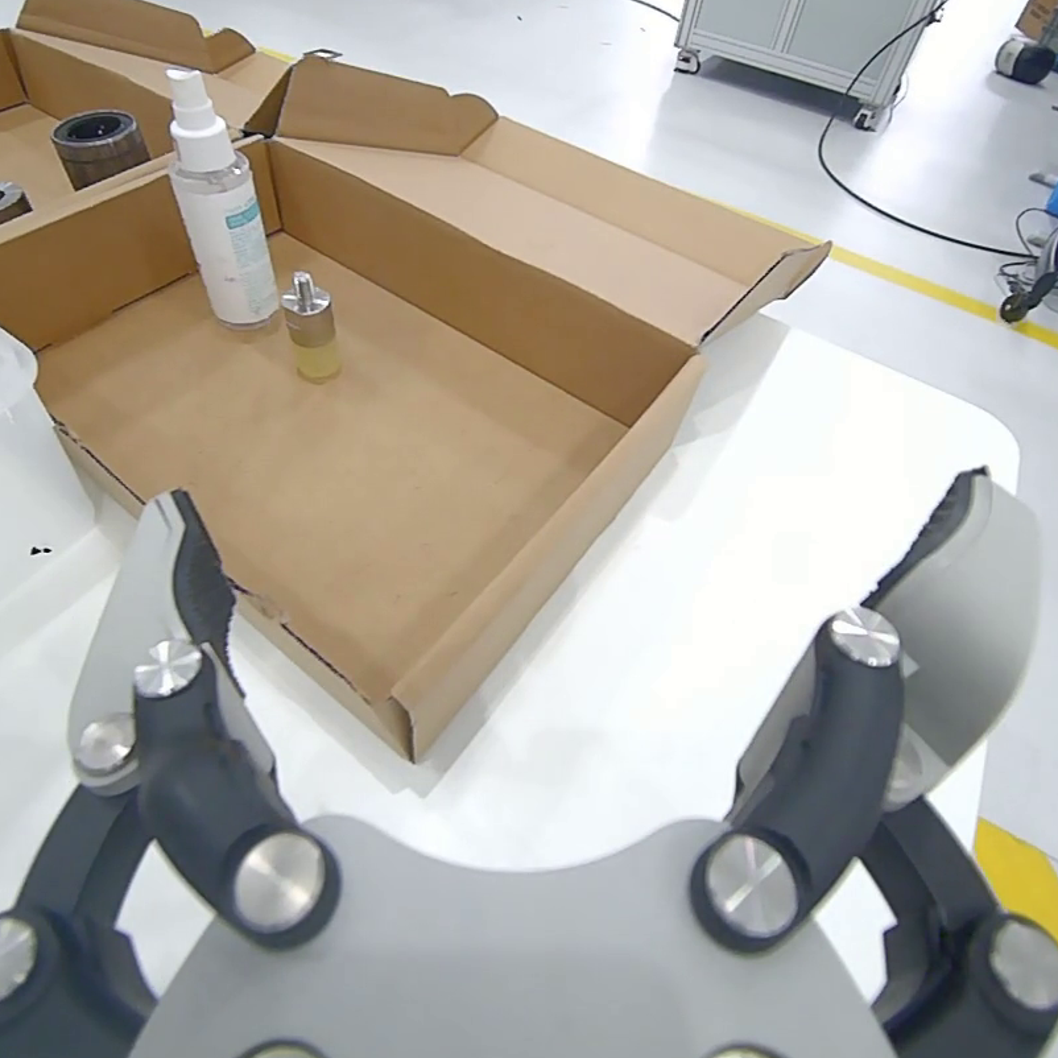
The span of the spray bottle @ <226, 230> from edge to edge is 4.2 cm.
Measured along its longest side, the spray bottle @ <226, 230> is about 14.2 cm.
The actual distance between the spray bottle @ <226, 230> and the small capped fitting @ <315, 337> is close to 7.5 cm.
